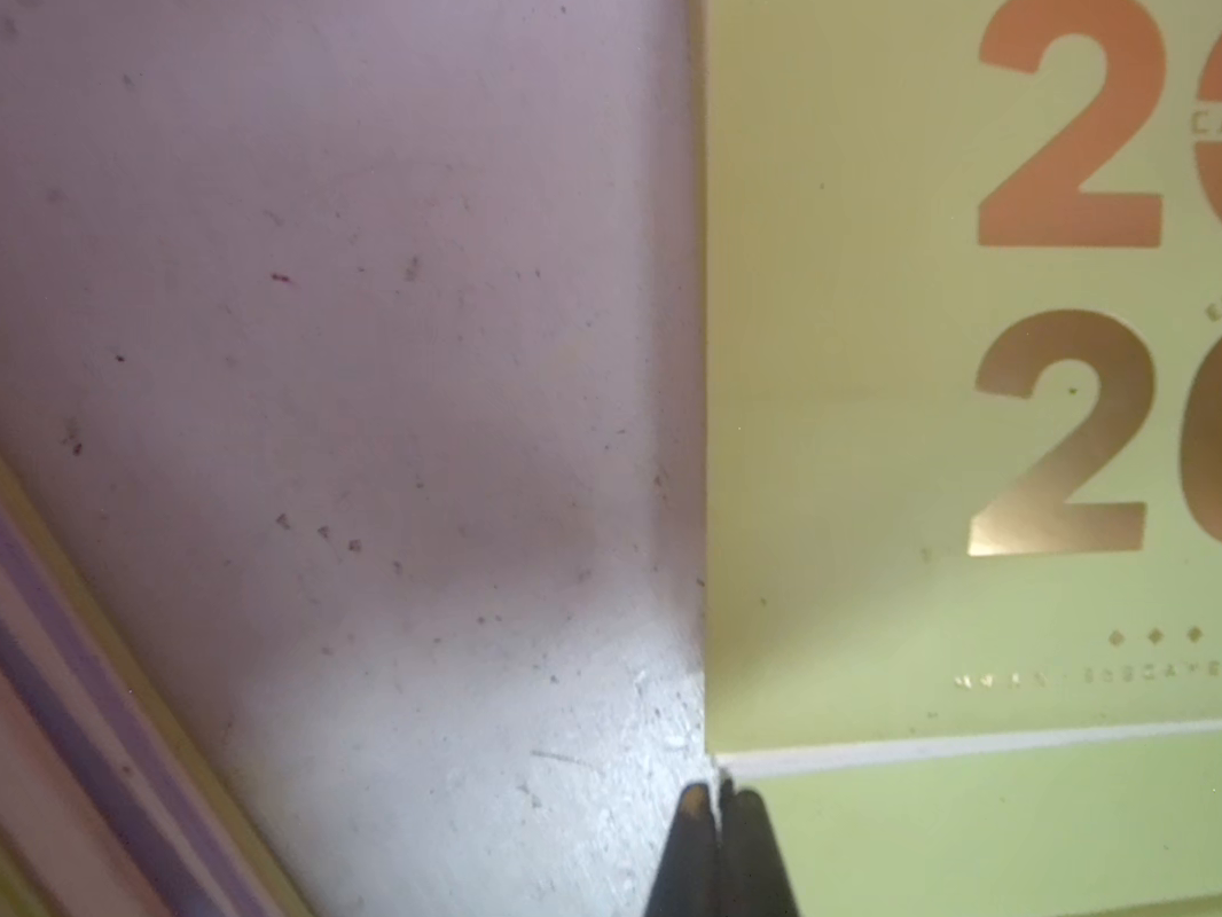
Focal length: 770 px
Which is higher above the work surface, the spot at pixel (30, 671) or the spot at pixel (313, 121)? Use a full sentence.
Of the spot at pixel (30, 671) and the spot at pixel (313, 121), the spot at pixel (30, 671) is higher.

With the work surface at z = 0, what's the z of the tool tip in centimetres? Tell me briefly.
The tool tip's height over the work surface is 3.7cm.

